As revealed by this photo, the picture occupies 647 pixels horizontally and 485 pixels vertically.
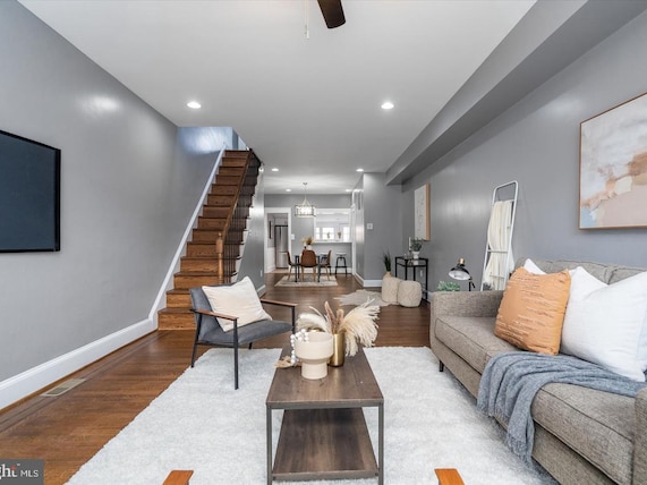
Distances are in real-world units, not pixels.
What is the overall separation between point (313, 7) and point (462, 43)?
3.93ft

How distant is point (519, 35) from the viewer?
2.30m

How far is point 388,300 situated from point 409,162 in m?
2.34

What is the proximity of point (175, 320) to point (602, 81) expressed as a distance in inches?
179

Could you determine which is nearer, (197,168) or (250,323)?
(250,323)

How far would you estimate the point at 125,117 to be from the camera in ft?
11.6

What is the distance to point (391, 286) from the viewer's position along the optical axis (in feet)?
18.8

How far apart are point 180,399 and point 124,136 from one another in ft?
8.98

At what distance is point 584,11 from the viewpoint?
1.79 metres

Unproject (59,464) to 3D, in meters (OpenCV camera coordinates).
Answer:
(-1.28, 1.08, 1.65)

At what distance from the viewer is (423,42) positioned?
258 centimetres

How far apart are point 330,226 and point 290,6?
33.8ft

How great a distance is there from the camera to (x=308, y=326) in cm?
183

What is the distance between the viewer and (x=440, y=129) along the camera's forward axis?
3958mm

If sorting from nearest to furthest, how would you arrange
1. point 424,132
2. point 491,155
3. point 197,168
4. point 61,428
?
point 61,428 < point 491,155 < point 424,132 < point 197,168

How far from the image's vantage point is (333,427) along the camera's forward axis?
5.64ft

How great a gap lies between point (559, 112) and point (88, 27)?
11.6 feet

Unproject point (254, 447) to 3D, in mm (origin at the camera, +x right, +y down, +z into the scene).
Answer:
(-358, 1061, 1748)

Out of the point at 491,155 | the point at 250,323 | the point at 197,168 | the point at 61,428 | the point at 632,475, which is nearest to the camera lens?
the point at 632,475

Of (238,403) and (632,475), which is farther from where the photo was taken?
(238,403)

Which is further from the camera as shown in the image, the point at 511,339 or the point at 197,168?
the point at 197,168

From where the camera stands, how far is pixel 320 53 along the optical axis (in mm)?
2763

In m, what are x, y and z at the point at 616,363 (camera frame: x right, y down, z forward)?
(1.30, 0.54, 1.48)
